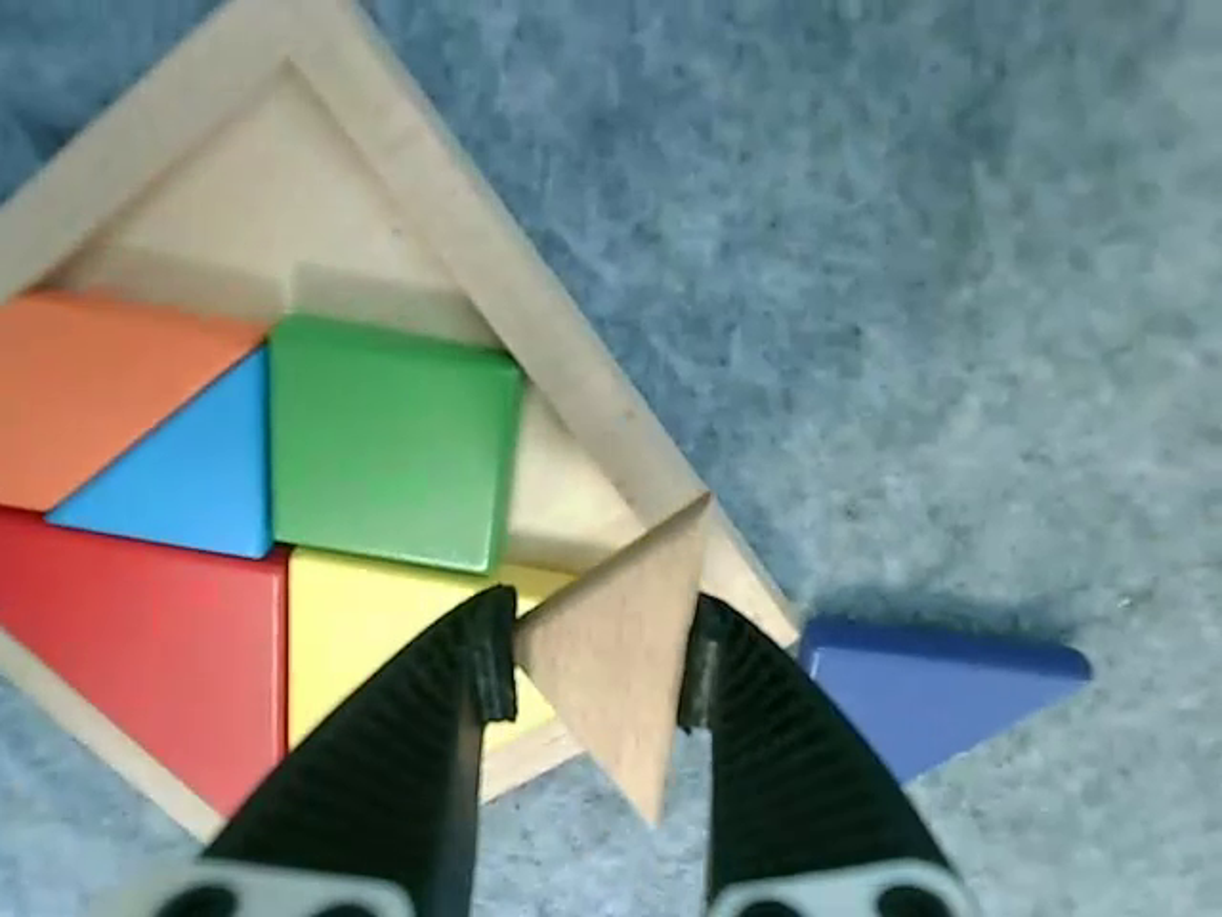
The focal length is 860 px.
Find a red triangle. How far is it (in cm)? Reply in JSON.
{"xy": [134, 629], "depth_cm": 14.3}
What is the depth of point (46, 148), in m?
0.120
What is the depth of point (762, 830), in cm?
8.2
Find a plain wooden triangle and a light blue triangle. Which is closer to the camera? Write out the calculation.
Plain wooden triangle: pixel (623, 640), depth: about 11.0 cm
Light blue triangle: pixel (184, 482), depth: about 13.2 cm
Depths: 11.0 < 13.2
Answer: plain wooden triangle
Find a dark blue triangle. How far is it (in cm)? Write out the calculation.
Location: (940, 686)
Opposite edges: (935, 764), (948, 627)
Apparent span = sqrt((948 - 935)^2 + (764 - 627)^2) = 138 px
True span: about 2.5 cm
Depth = focal length * true span / apparent span = 860 * 2.5 / 138 = 15.6 cm
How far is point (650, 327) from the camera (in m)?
0.130
